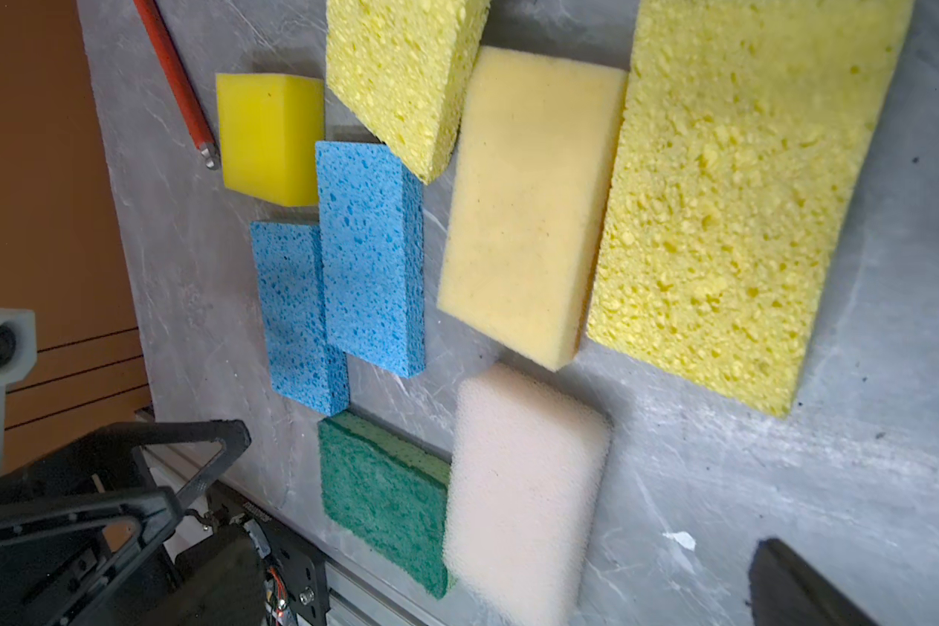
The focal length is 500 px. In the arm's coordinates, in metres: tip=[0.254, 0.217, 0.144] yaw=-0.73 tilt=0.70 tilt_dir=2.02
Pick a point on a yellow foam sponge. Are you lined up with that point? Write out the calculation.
Yellow foam sponge: pixel (762, 73)
Going straight down, the gripper lands at: (692, 367)
Error right in the image ~ 0.014 m
Error up in the image ~ 0.093 m
Image right, in the arm's axes = (cos(yaw), sin(yaw)) = (cos(-0.73), sin(-0.73)) = (0.745, -0.667)
Image up, in the arm's axes = (-sin(yaw), cos(yaw)) = (0.667, 0.745)
Move = error right * image right + error up * image up = 0.014 * (0.745, -0.667) + 0.093 * (0.667, 0.745) = (0.072, 0.060) m
New position = tip + move = (0.254, 0.217) + (0.072, 0.060) = (0.326, 0.277) m
Length of the move = sqrt(0.072**2 + 0.060**2) = 0.094 m
Lined up (within 0.02 m)? 0.094 >= 0.02, so no
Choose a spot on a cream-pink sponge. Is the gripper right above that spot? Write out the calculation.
Cream-pink sponge: pixel (529, 441)
Going straight down, the gripper lands at: (692, 367)
Error right in the image ~ -0.065 m
Error up in the image ~ -0.045 m
Image right, in the arm's axes = (cos(yaw), sin(yaw)) = (cos(-0.73), sin(-0.73)) = (0.745, -0.667)
Image up, in the arm's axes = (-sin(yaw), cos(yaw)) = (0.667, 0.745)
Move = error right * image right + error up * image up = -0.065 * (0.745, -0.667) + (-0.045) * (0.667, 0.745) = (-0.078, 0.010) m
New position = tip + move = (0.254, 0.217) + (-0.078, 0.010) = (0.176, 0.227) m
Length of the move = sqrt((-0.078)**2 + 0.010**2) = 0.079 m
Lined up (within 0.02 m)? 0.079 >= 0.02, so no
